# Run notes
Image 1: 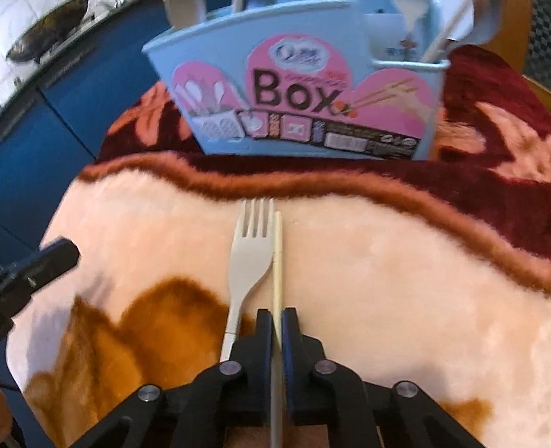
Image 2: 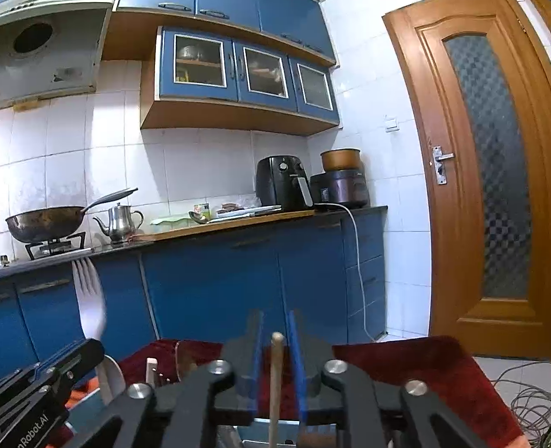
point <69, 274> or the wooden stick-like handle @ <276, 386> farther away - Point <69, 274>.
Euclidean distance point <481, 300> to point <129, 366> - 53.8 inches.
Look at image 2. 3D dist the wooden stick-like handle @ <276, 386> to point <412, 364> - 11.4 inches.
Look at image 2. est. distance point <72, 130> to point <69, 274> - 31.0 inches.
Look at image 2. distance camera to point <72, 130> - 35.0 inches.
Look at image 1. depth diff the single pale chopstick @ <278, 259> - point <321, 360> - 2.5 inches.
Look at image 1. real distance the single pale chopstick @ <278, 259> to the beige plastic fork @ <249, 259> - 0.7 inches.
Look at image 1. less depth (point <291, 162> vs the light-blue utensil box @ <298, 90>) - The light-blue utensil box @ <298, 90>.
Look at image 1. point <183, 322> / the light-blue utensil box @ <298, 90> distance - 5.8 inches.
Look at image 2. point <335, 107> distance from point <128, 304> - 59.7 inches.
